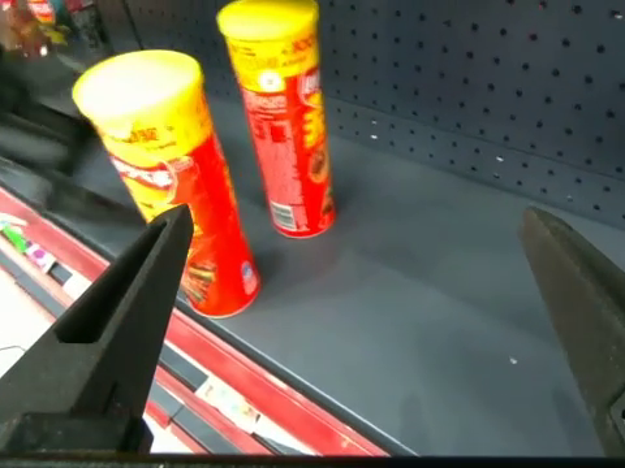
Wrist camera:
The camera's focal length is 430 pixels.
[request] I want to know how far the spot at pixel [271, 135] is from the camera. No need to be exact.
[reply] Somewhere near 34 centimeters.
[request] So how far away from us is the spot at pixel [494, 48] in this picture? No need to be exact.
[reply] Estimated at 37 centimeters.
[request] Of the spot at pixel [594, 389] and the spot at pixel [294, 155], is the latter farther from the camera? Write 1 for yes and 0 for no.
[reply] 1
